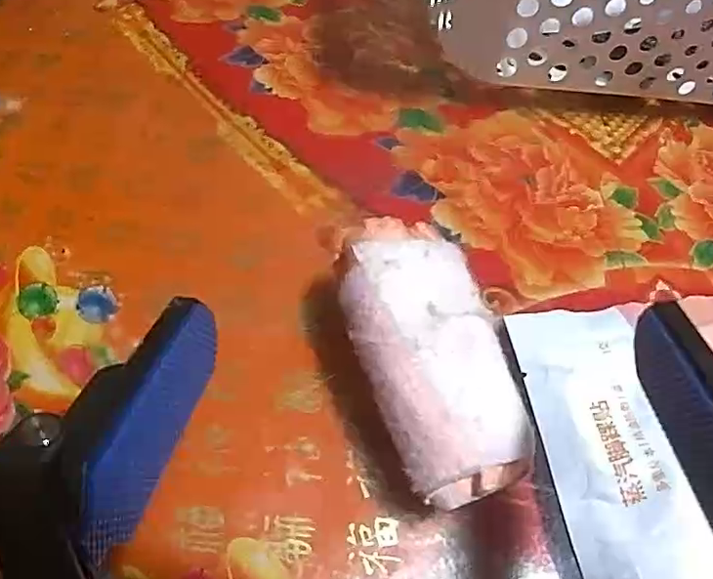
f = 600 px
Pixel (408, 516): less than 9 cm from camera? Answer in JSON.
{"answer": false}

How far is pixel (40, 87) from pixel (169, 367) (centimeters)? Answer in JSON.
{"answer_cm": 18.5}

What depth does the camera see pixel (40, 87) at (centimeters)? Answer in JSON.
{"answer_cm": 22.4}

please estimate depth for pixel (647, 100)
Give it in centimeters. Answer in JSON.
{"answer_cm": 26.5}

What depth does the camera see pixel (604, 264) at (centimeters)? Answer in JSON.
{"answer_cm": 20.3}

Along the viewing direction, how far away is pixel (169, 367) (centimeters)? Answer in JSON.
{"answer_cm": 10.6}

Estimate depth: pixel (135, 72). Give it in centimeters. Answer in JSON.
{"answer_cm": 23.7}

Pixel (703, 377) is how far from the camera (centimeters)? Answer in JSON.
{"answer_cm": 8.7}

